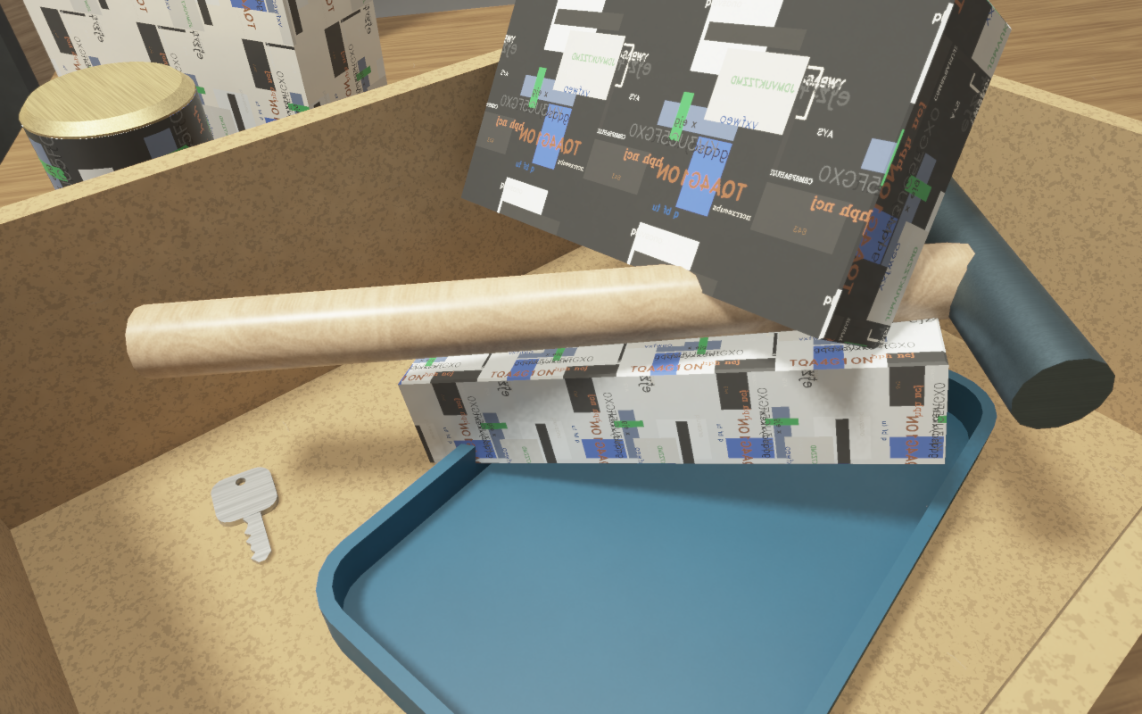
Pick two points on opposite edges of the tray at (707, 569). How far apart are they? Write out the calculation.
True size ≈ 20.6 cm
Endpoints: (327, 627), (932, 535)
Apparent size = √((932 - 327)² + (627 - 535)²) = 612 px
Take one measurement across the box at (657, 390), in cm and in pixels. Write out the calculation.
True size ≈ 18.9 cm
Endpoints: (400, 390), (947, 390)
Apparent size = 947 - 400 = 547 px
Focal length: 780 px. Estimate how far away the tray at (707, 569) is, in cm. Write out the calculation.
Depth = focal length × true size / apparent size = 780 × 20.6 / 612 = 26.3 cm
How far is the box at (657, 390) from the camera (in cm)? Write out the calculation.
Depth = focal length × true size / apparent size = 780 × 18.9 / 547 = 27.0 cm
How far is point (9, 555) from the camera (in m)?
0.276
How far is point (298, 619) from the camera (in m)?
0.271
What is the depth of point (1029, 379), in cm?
20.9
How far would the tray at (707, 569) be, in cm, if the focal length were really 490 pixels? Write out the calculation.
Depth = focal length × true size / apparent size = 490 × 20.6 / 612 = 16.5 cm
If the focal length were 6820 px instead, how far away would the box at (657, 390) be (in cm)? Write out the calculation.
Depth = focal length × true size / apparent size = 6820 × 18.9 / 547 = 235.6 cm
